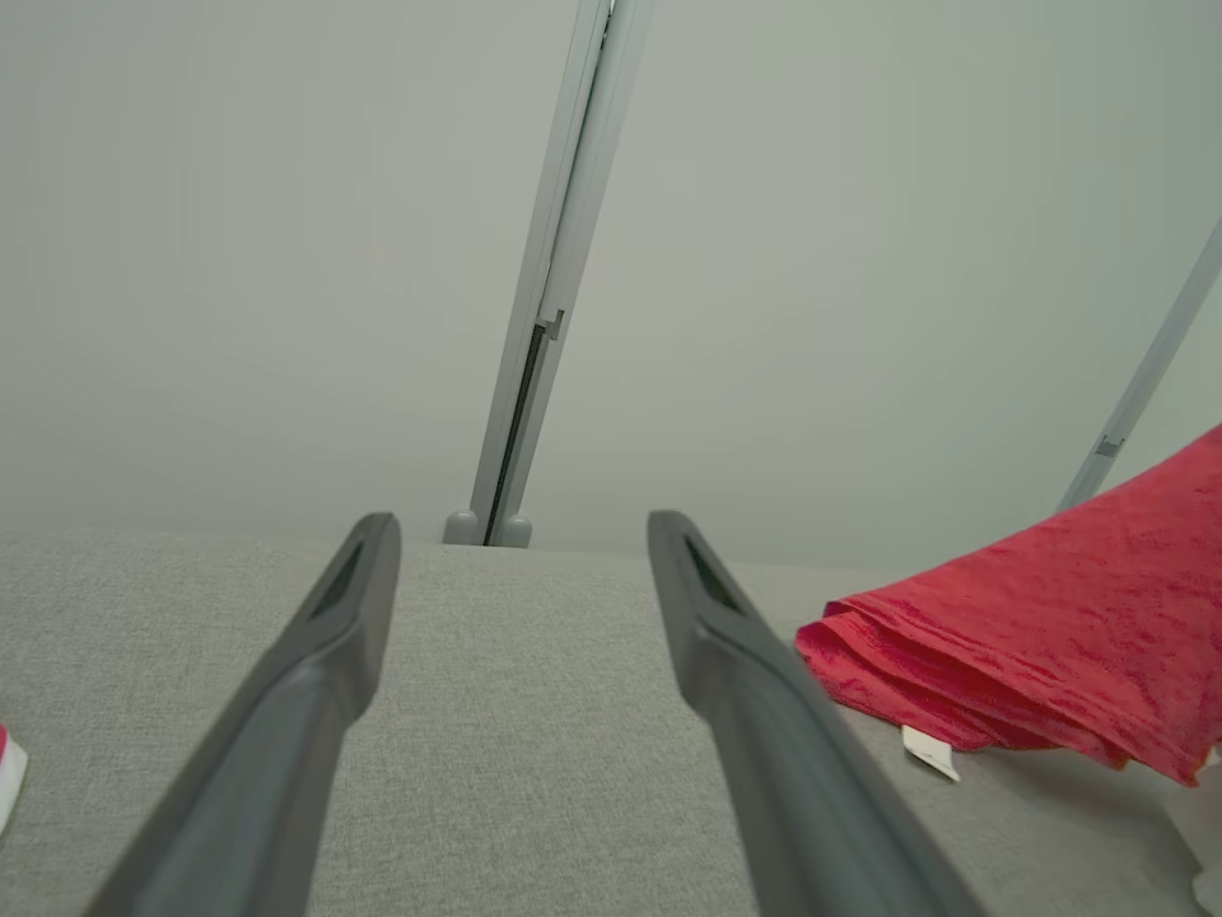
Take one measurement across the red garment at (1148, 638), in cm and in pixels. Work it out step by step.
True size ≈ 13.7 cm
Opposite edges: (1080, 504), (1207, 754)
Apparent size = √((1207 - 1080)² + (754 - 504)²) = 280 px
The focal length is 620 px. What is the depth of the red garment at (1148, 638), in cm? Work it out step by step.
Depth = focal length × true size / apparent size = 620 × 13.7 / 280 = 30.3 cm
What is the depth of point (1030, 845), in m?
0.298
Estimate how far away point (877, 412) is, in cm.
86.9
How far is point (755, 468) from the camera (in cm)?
85.5
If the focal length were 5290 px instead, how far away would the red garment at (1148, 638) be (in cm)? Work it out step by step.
Depth = focal length × true size / apparent size = 5290 × 13.7 / 280 = 258.8 cm
